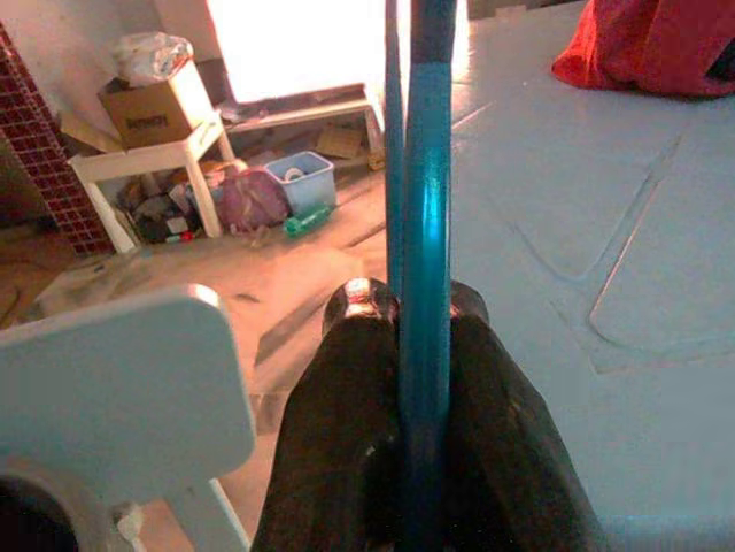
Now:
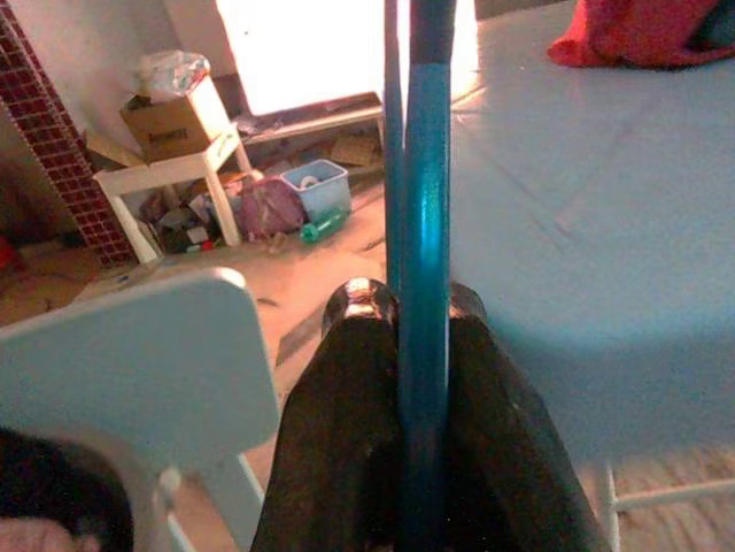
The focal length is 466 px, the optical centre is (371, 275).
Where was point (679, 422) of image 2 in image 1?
out of view
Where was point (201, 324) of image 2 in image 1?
[171, 346]
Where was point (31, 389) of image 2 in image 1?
out of view
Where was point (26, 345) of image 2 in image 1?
out of view
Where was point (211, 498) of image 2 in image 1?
[180, 523]
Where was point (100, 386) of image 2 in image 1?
[57, 412]
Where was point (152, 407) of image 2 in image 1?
[115, 433]
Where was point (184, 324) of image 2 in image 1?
[152, 346]
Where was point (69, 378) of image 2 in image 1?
[22, 404]
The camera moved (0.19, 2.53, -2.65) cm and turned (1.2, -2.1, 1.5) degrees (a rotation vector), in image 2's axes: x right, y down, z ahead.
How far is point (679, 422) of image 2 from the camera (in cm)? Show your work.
Same point in image 1: out of view, so can't triangulate
Depth ≈ 10.8 cm
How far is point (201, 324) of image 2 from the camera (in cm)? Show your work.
Same point in image 1: (171, 346)
Lens distortion: small
Without the rotation = (171, 346) rotated by (-1.2, 2.1, -1.5) degrees = (192, 360)
Disparity in y = 360 - 324 = 36 px
Pixels from centre = 360 - 275 = 85 px
Depth = (focal length × move down - pixels from centre × move ahead) / disparity = (466 × 2.53 - 85 × (-2.65)) / 36 = (1178.98 - (-225.25)) / 36 = 1404.23 / 36 = 39.0 cm
